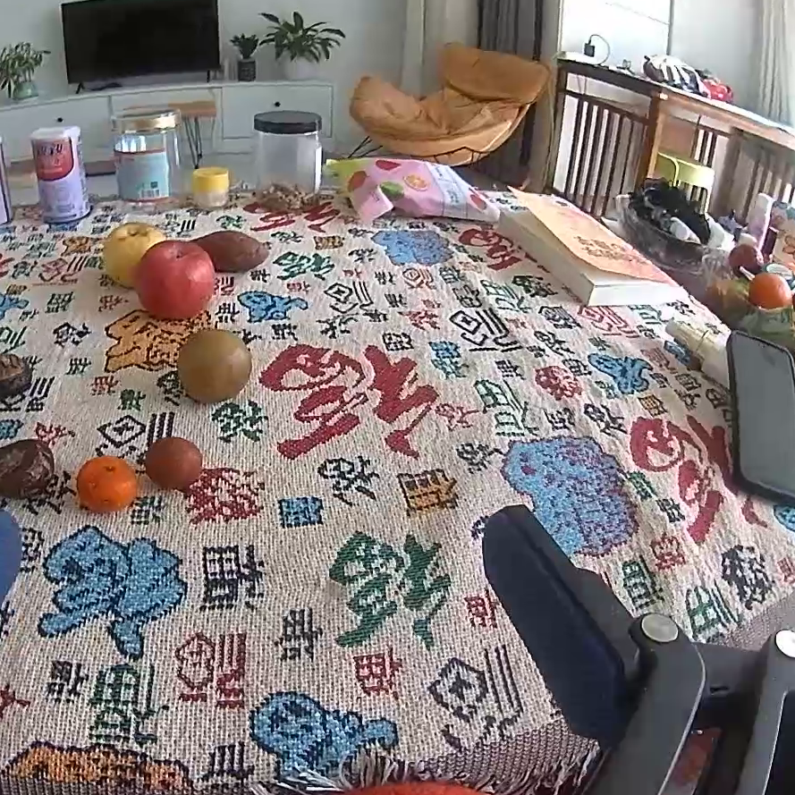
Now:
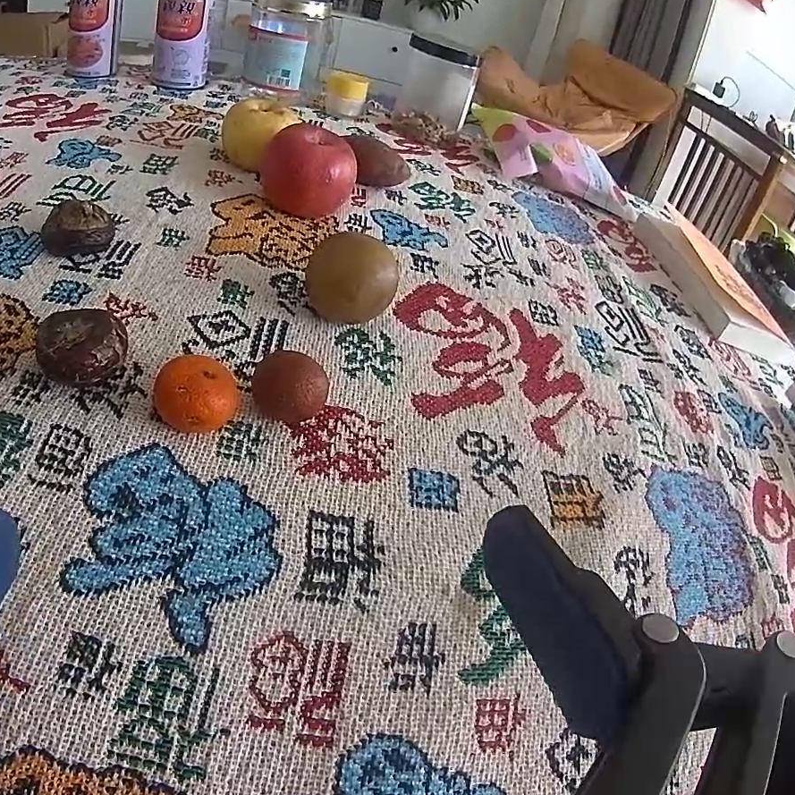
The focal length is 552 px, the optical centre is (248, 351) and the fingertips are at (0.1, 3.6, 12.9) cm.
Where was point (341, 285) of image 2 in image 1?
[201, 376]
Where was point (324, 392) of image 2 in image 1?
[197, 461]
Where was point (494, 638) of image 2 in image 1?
[362, 609]
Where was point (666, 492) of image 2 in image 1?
[525, 461]
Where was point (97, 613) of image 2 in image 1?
[66, 645]
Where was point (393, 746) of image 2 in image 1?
[290, 699]
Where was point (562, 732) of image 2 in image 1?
[440, 672]
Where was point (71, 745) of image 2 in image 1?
[64, 735]
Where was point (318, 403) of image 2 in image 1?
[196, 470]
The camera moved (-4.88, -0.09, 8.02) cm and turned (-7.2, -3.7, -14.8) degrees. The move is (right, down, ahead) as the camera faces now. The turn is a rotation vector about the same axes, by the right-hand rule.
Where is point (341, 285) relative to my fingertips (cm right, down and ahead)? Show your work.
In image 1: (201, 376)
Lens distortion: small
Without the rotation = (201, 376) rotated by (7.2, 3.7, 14.8) degrees = (240, 299)
Disparity in x = 240 - 341 = -101 px
Pixels from centre = 240 - 248 = -8 px
Depth = (focal length * move right - pixels from centre * move ahead) / disparity = (552 * (-4.88) - (-8) * 8.02) / (-101) = (-2693.76 - (-64.16)) / (-101) = -2629.6 / (-101) = 26.0 cm
Right of the camera = (x - centre x) * depth / focal length = (341 - 248) * 26.0 / 552 = 4.4 cm
Down from the camera = (y - centre y) * depth / focal length = (285 - 351) * 26.0 / 552 = -3.1 cm
Offset = (right, down, depth) - fingertips = (4.4, -3.1, 26.0) - (0.1, 3.6, 12.9) = (4.3, -6.7, 13.1) cm
If I closed now, would that point be between the fingertips? no
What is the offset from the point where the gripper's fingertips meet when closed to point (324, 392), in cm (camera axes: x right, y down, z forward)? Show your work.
In image 1: (197, 461)
Lens distortion: small
Without the rotation = (197, 461) rotated by (7.2, 3.7, 14.8) degrees = (216, 379)
Disparity in x = 216 - 324 = -108 px
Pixels from centre = 216 - 248 = -32 px
Depth = (focal length * move right - pixels from centre * move ahead) / disparity = (552 * (-4.88) - (-32) * 8.02) / (-108) = (-2693.76 - (-256.64)) / (-108) = -2437.12 / (-108) = 22.6 cm
Right of the camera = (x - centre x) * depth / focal length = (324 - 248) * 22.6 / 552 = 3.1 cm
Down from the camera = (y - centre y) * depth / focal length = (392 - 351) * 22.6 / 552 = 1.7 cm
Offset = (right, down, depth) - fingertips = (3.1, 1.7, 22.6) - (0.1, 3.6, 12.9) = (3.0, -1.9, 9.7) cm
If I closed now, would that point be between the fingertips? no
